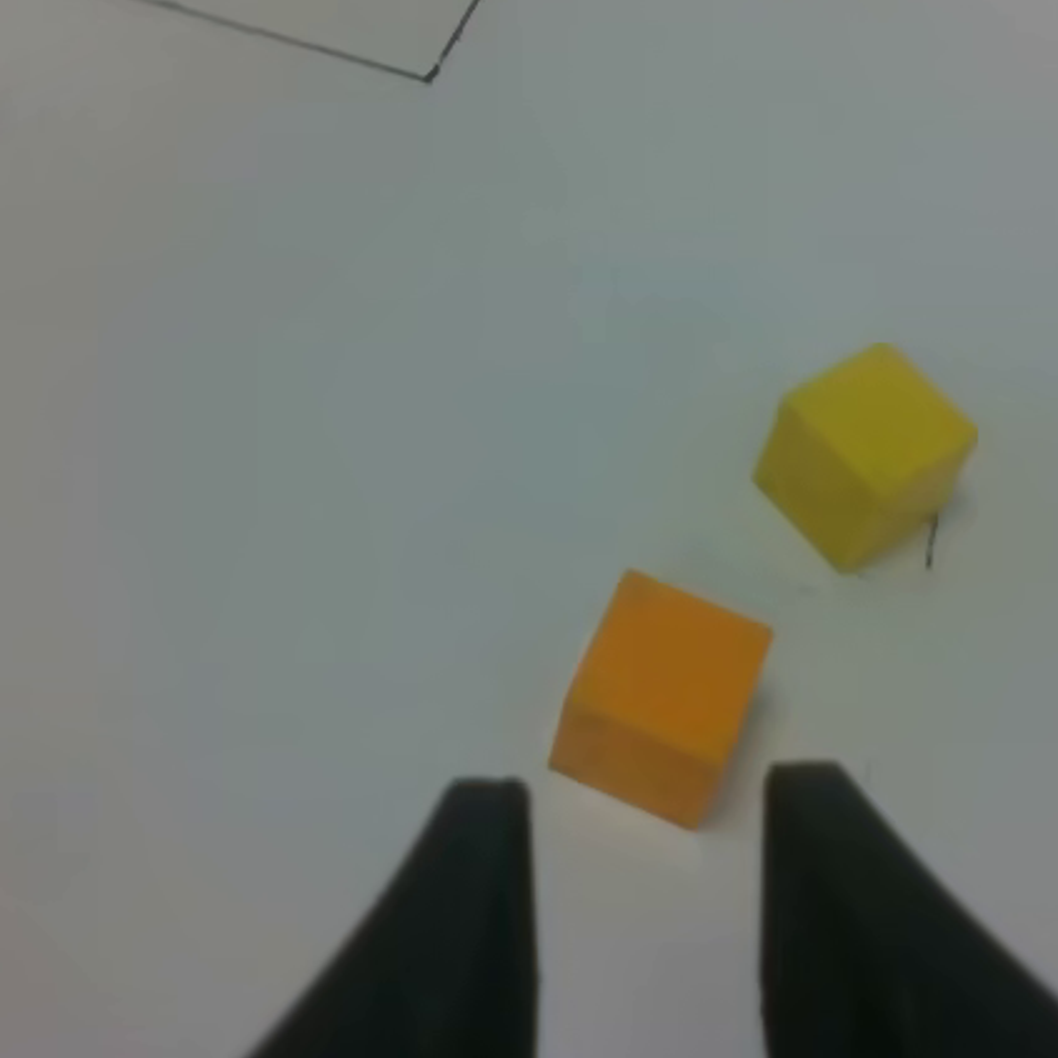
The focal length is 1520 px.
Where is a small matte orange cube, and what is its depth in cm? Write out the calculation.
Pixel: (659, 696)
Opposite edges: (619, 798), (702, 599)
Span in the image = sqrt((702 - 619)^2 + (798 - 599)^2) = 216 px
True span ≈ 5.4 cm
Depth = focal length * true span / span in the image = 1520 * 5.4 / 216 = 38.0 cm
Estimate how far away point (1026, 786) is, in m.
0.403
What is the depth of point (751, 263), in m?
0.507
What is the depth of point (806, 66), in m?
0.575
